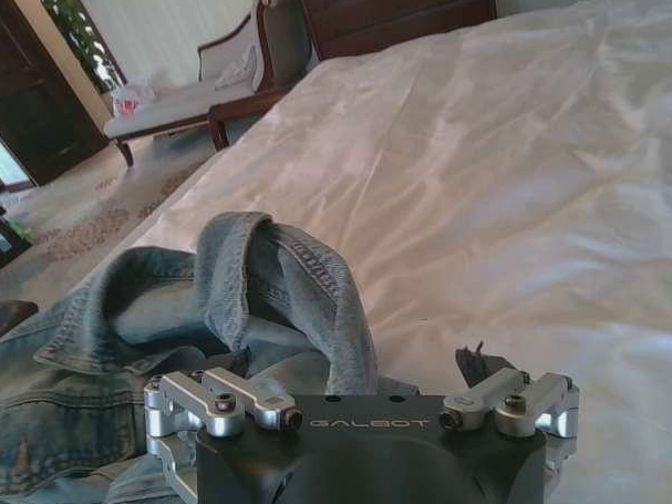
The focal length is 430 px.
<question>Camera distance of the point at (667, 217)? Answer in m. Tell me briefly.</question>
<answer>0.448 metres.</answer>
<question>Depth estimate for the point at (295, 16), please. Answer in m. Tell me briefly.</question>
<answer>2.966 metres or so.</answer>
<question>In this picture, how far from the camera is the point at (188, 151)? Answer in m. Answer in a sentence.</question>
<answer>I'd say 3.494 metres.</answer>
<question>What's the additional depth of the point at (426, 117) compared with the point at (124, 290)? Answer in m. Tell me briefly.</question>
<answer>Looks like 0.431 metres.</answer>
